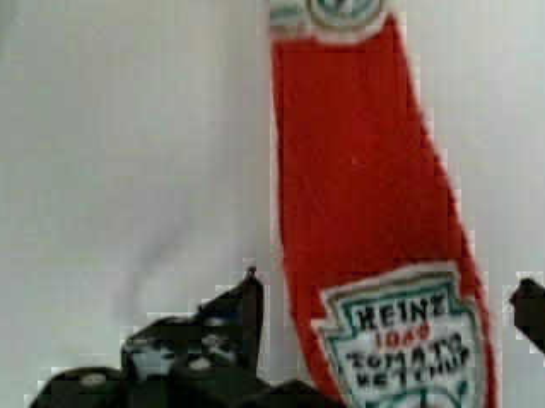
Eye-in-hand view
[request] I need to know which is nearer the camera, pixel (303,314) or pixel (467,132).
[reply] pixel (303,314)
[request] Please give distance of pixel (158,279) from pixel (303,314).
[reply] 2.3 in
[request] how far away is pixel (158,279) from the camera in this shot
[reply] 7.6 in
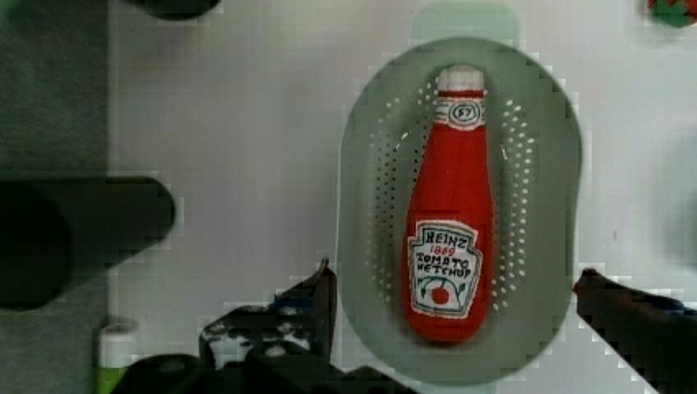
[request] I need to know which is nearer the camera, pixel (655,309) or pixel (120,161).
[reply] pixel (655,309)
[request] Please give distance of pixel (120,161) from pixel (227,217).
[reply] 3.7 in
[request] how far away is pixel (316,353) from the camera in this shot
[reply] 4.4 in
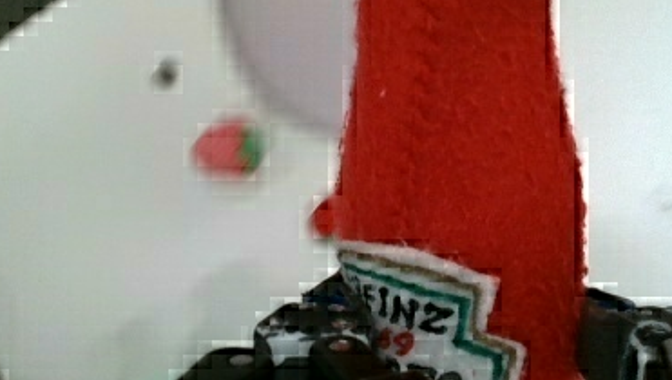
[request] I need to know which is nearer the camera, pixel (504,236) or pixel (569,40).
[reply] pixel (504,236)
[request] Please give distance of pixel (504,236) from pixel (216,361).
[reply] 2.7 in
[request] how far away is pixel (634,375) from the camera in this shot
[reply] 4.6 in
